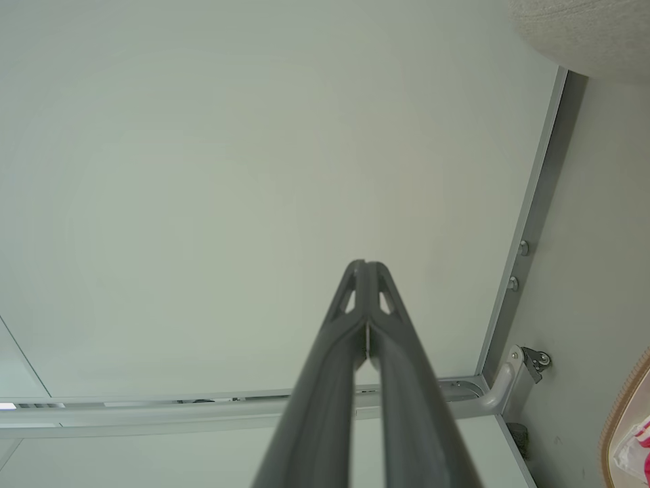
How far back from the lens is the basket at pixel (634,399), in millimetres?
346

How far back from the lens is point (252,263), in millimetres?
729

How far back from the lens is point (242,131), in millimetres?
607

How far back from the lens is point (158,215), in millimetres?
669

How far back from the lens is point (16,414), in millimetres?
803

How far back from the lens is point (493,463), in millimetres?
685

